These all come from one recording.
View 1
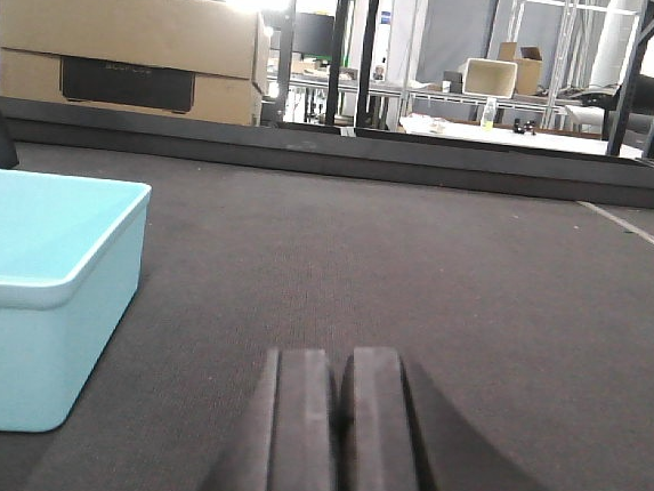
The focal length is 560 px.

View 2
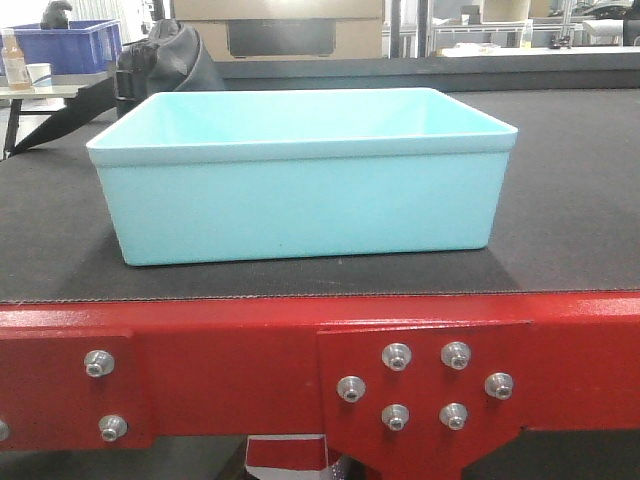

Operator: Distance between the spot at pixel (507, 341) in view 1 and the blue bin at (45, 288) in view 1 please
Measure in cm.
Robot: 39.4 cm
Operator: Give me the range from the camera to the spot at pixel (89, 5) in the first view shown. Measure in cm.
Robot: 106.1 cm
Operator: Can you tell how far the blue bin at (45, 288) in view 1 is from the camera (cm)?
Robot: 31.0 cm
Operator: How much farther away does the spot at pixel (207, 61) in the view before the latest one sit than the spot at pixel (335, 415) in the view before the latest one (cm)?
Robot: 100.1 cm
